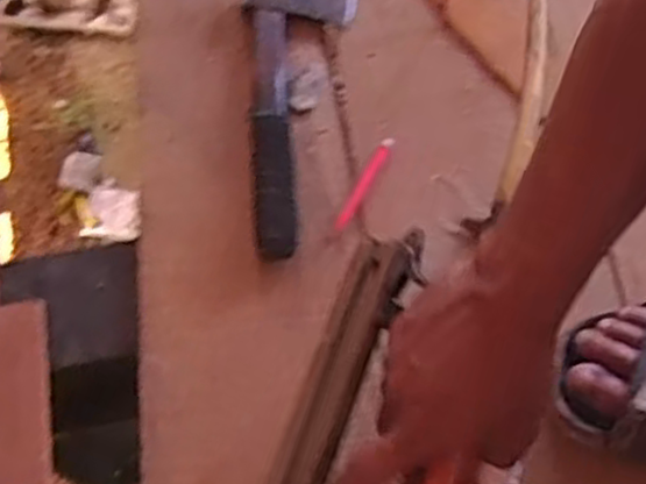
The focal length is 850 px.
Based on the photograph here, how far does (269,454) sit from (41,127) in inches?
52.26

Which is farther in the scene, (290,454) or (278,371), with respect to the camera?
(278,371)

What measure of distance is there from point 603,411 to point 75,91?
146.5 centimetres

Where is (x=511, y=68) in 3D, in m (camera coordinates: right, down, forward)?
(0.164, -0.152, 0.744)

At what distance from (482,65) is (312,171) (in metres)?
0.179

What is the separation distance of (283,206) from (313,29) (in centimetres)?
19.0

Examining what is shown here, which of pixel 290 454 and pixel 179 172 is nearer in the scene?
pixel 290 454

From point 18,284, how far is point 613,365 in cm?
46.1

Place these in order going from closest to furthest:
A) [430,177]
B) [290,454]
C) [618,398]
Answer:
[290,454], [618,398], [430,177]

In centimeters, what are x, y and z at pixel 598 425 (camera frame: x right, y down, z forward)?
(19.1, 12.7, 59.8)

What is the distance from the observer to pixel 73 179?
1709 mm

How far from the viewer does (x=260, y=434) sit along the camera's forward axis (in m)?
0.631

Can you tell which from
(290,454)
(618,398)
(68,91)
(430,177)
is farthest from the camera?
(68,91)

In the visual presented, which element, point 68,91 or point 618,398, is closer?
point 618,398

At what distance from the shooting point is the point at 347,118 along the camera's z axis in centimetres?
74.0

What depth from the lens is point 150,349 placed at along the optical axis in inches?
25.80

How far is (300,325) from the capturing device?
2.185ft

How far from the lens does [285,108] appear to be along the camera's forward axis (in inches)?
28.52

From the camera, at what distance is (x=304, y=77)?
0.760 metres

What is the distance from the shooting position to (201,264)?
0.685 m

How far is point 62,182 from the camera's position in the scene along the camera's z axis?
1.717 metres

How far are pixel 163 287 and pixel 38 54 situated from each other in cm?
132.3

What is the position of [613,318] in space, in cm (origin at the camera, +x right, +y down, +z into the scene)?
(21.3, 5.6, 63.1)
